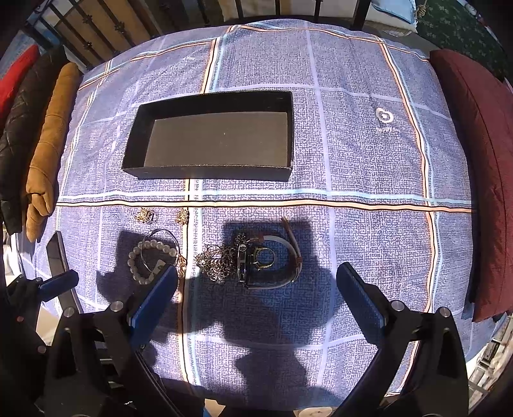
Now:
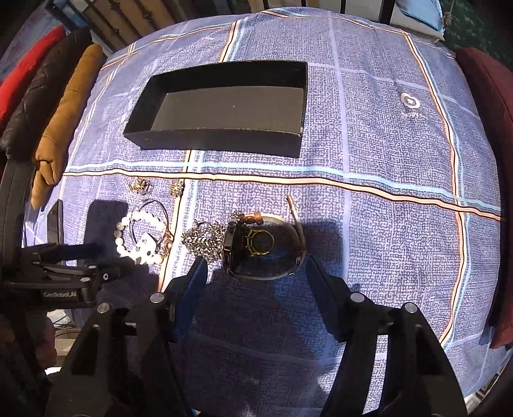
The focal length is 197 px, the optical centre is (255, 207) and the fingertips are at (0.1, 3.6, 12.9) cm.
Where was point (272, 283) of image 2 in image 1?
[277, 289]
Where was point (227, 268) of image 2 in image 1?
[242, 282]
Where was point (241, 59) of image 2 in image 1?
[225, 83]
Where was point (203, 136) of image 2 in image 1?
[202, 170]
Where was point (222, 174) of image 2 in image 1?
[222, 201]
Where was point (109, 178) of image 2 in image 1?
[110, 209]
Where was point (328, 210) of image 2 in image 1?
[316, 226]
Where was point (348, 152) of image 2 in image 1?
[330, 172]
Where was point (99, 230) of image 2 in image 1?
[109, 260]
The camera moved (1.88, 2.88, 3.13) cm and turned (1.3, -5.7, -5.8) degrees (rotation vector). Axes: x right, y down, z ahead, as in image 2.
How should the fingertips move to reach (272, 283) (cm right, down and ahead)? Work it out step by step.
Same point in image 1: (277, 289)
Lens distortion: small
Corrected for the turn = (277, 289) rotated by (-1.3, 5.7, 5.8) degrees = (289, 298)
Disparity in x = 289 - 272 = 17 px
Pixels from centre = 289 - 255 = 34 px
Depth = (focal length × move right - pixels from centre × move ahead) / disparity = (197 × 1.88 - 34 × 3.13) / 17 = (370.36 - 106.42) / 17 = 263.94 / 17 = 15.5 cm
Right of the camera ≈ 1.4 cm
Down from the camera ≈ 6.3 cm
Offset = (right, down, depth) - fingertips = (1.4, 6.3, 15.5) - (0.1, 3.6, 12.9) = (1.3, 2.7, 2.6) cm
If I closed now, would that point be between the fingertips? no
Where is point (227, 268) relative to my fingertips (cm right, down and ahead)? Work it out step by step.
Same point in image 1: (242, 282)
Lens distortion: small
Corrected for the turn = (242, 282) rotated by (-1.3, 5.7, 5.8) degrees = (254, 286)
Disparity in x = 254 - 227 = 27 px
Pixels from centre = 254 - 255 = -1 px
Depth = (focal length × move right - pixels from centre × move ahead) / disparity = (197 × 1.88 - (-1) × 3.13) / 27 = (370.36 - (-3.13)) / 27 = 373.49 / 27 = 13.8 cm
Right of the camera = (x - centre x) × depth / focal length = (227 - 255) × 13.8 / 197 = -2.0 cm
Down from the camera = (y - centre y) × depth / focal length = (268 - 207) × 13.8 / 197 = 4.3 cm
Offset = (right, down, depth) - fingertips = (-2.0, 4.3, 13.8) - (0.1, 3.6, 12.9) = (-2.1, 0.7, 0.9) cm
If I closed now, would that point be between the fingertips? maybe
